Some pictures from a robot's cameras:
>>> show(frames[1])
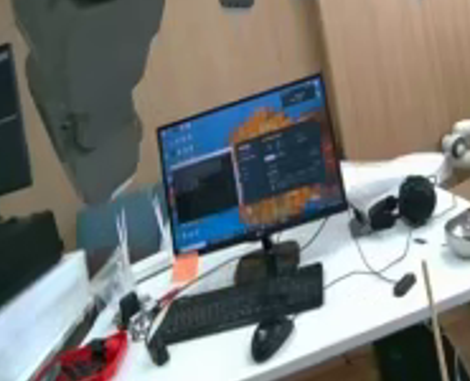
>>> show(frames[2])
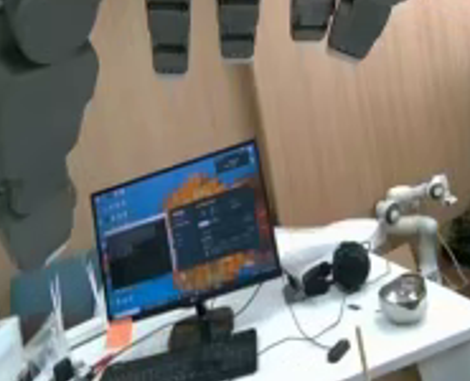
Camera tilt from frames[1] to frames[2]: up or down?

up

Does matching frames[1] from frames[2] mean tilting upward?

no

